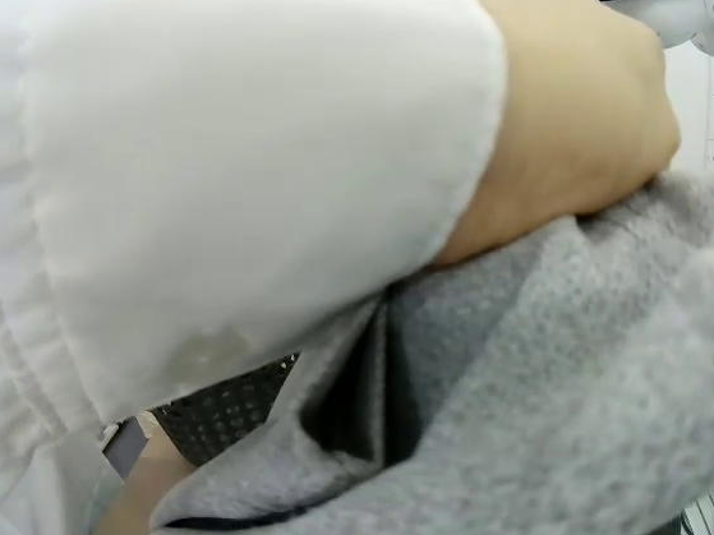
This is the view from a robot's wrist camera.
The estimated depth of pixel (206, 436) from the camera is 0.476 meters.
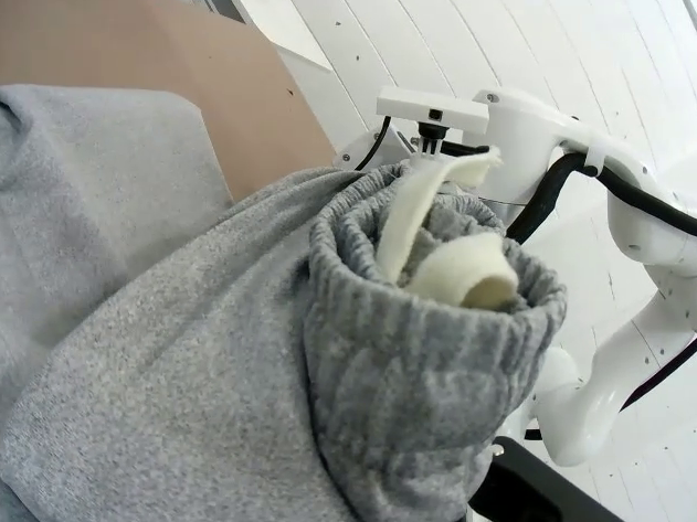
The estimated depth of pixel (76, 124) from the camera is 0.187 meters.
